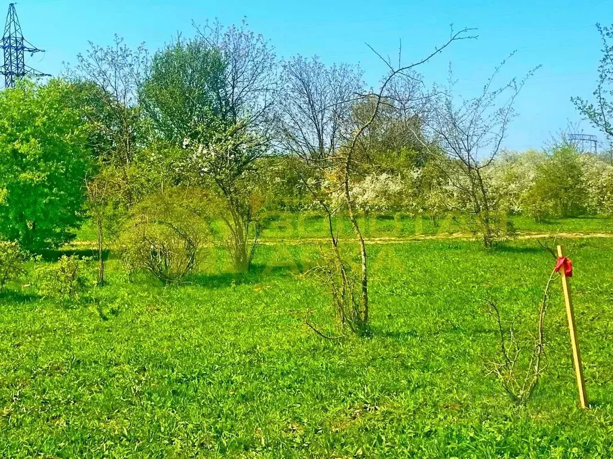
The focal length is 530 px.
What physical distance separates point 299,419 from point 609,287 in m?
7.43

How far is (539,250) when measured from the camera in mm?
15000

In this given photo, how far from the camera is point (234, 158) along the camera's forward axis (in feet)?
53.4

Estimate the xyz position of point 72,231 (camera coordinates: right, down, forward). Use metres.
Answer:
(-9.72, 0.09, 22.08)

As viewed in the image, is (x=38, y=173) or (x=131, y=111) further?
(x=131, y=111)

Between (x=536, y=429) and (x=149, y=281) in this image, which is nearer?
(x=536, y=429)

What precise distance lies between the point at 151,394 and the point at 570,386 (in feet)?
12.9

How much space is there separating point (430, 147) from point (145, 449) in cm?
2232

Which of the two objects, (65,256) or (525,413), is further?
(65,256)

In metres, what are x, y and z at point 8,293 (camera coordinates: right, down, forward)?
(-5.55, 1.19, 9.87)

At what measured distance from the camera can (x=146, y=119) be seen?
24469mm

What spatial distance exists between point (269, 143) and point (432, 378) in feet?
60.6

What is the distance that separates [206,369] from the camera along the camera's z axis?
5715 mm

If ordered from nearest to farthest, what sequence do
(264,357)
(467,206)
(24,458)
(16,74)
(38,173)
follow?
1. (24,458)
2. (264,357)
3. (38,173)
4. (467,206)
5. (16,74)

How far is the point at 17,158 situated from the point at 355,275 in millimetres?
12689

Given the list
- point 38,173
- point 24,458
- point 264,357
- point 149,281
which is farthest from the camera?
point 38,173

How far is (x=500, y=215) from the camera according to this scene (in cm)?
1666

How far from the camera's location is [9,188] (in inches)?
601

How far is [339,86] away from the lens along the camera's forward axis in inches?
1527

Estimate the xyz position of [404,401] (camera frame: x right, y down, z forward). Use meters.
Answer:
(0.86, 1.51, 4.66)

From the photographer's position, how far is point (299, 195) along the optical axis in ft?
76.5

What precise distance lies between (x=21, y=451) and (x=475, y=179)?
1779 cm

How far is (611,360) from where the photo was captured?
566cm
